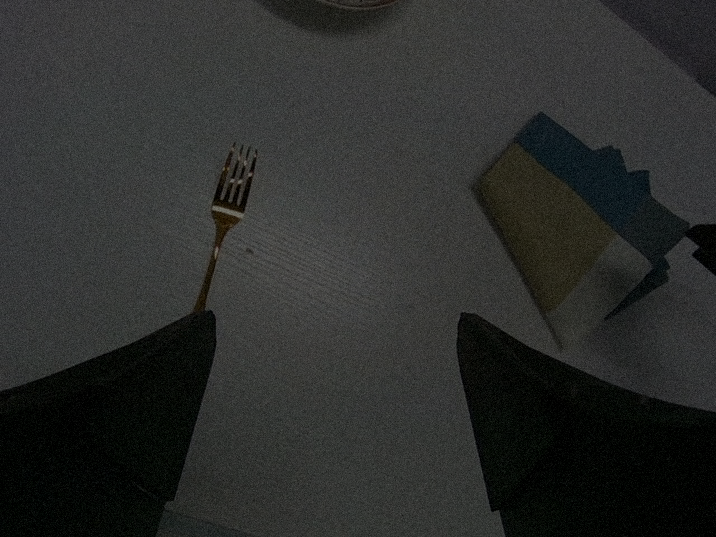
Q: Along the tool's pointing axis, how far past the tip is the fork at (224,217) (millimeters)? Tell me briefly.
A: Close to 183 mm.
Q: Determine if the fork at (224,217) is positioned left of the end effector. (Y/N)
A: Y
